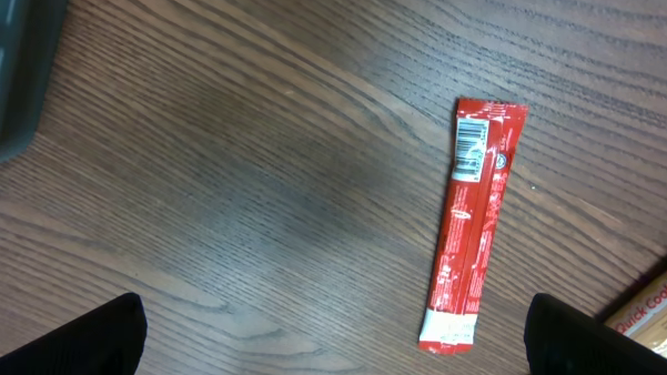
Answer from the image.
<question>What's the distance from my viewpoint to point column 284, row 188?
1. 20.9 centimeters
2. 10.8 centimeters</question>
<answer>1. 20.9 centimeters</answer>
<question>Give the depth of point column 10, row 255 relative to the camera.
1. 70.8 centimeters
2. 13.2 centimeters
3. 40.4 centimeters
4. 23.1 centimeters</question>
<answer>4. 23.1 centimeters</answer>
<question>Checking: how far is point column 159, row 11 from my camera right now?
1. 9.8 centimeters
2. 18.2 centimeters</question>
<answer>2. 18.2 centimeters</answer>
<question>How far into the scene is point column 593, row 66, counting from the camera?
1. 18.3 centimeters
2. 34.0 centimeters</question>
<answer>1. 18.3 centimeters</answer>
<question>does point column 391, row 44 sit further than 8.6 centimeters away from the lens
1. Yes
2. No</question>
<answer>1. Yes</answer>
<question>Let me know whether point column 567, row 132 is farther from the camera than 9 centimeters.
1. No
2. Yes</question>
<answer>2. Yes</answer>
